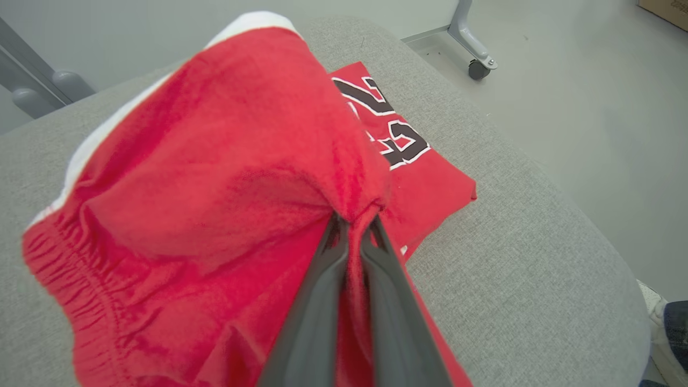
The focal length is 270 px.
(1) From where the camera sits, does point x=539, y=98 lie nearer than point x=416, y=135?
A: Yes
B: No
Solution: B
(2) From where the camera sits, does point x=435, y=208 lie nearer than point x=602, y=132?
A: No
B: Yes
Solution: B
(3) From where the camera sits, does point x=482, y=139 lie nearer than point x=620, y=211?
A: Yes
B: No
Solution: A
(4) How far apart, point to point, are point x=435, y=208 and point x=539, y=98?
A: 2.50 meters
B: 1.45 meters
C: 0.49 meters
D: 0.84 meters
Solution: D
